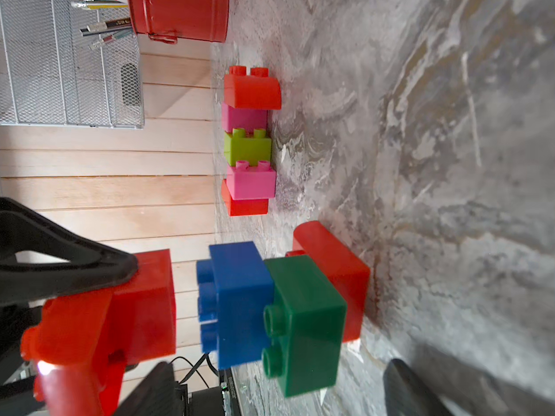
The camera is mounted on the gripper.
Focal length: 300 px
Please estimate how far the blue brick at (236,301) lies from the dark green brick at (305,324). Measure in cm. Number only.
2.3

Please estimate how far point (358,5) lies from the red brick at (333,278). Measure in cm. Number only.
9.5

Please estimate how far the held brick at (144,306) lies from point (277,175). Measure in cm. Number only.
13.4

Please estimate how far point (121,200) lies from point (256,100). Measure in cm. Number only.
55.4

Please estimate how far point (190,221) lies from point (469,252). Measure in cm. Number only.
67.5

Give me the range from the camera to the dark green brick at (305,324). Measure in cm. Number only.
8.7

